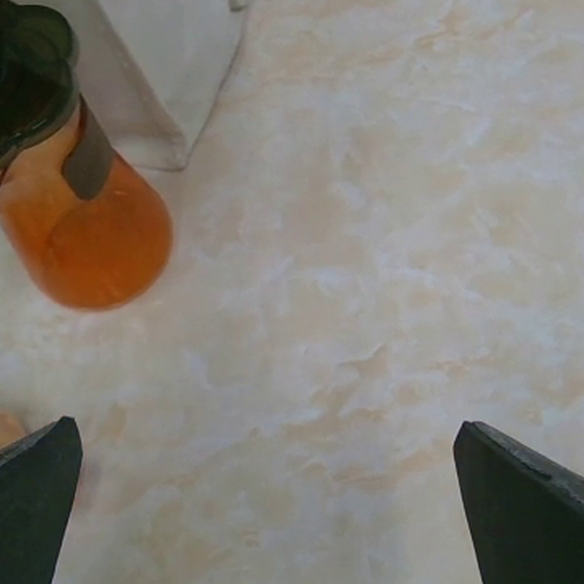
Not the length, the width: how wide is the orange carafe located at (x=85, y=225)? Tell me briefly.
The width of the orange carafe located at (x=85, y=225) is 7.7 centimeters.
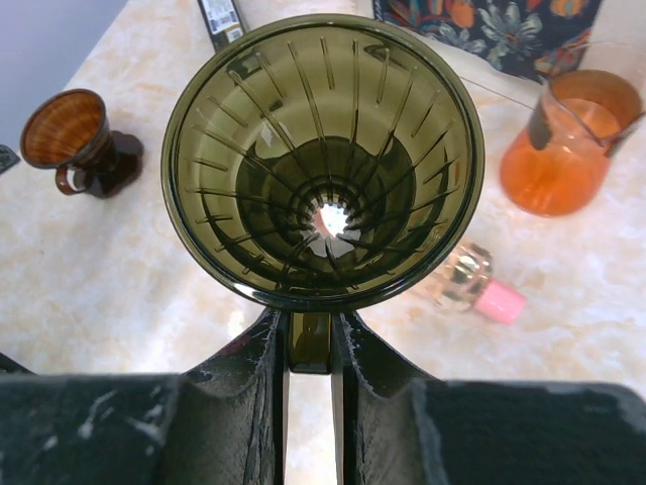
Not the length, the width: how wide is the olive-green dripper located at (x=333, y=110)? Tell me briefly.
The width of the olive-green dripper located at (x=333, y=110) is 9.9 centimeters.
